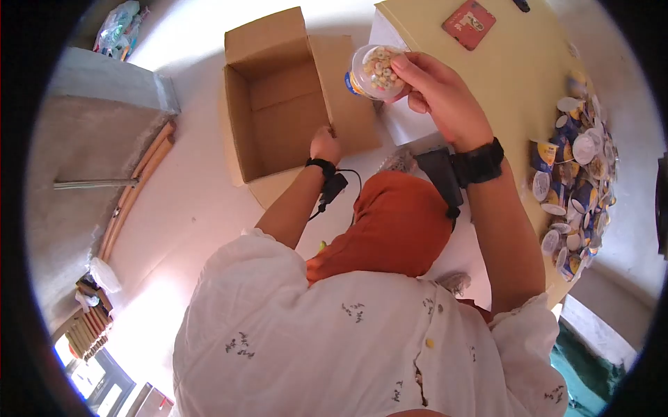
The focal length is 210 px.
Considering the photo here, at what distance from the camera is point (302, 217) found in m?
0.382

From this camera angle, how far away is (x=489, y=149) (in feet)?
0.573

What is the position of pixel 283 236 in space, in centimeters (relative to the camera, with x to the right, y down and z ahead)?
(-10.2, 4.6, 32.4)

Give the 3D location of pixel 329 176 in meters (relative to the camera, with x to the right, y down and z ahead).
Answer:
(-0.038, -0.063, 0.431)

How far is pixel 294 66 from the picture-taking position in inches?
18.10

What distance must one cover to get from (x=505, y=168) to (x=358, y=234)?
0.209 m

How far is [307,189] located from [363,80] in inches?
9.44

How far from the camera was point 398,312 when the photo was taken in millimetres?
206

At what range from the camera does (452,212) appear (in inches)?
9.88

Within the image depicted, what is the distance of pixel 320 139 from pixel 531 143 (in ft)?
1.548

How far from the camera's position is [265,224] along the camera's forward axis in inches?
12.81

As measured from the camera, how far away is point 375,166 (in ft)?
2.406

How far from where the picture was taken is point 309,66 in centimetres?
47.5

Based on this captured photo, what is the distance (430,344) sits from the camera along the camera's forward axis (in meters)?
0.188

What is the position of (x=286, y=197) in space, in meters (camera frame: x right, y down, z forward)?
(-0.112, -0.018, 0.380)
